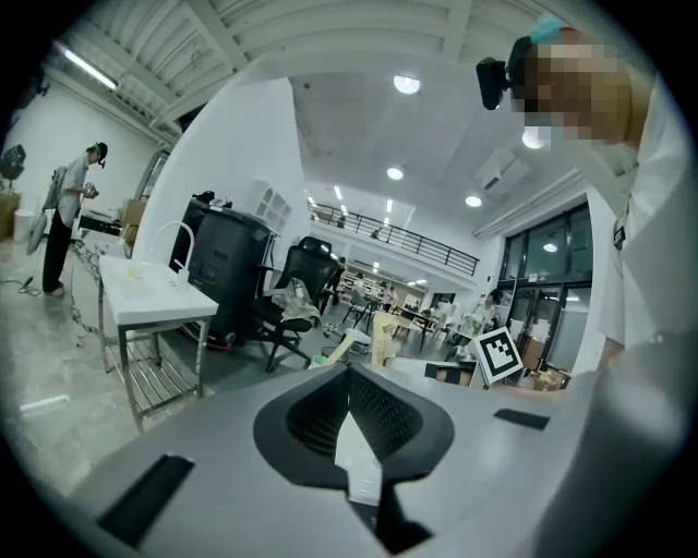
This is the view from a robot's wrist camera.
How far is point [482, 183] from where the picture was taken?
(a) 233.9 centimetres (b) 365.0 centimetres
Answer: (b) 365.0 centimetres
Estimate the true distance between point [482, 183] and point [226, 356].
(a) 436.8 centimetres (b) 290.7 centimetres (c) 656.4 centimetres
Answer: (c) 656.4 centimetres
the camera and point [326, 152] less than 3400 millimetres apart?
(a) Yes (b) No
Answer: (b) No
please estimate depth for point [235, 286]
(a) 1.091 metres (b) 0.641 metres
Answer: (a) 1.091 metres
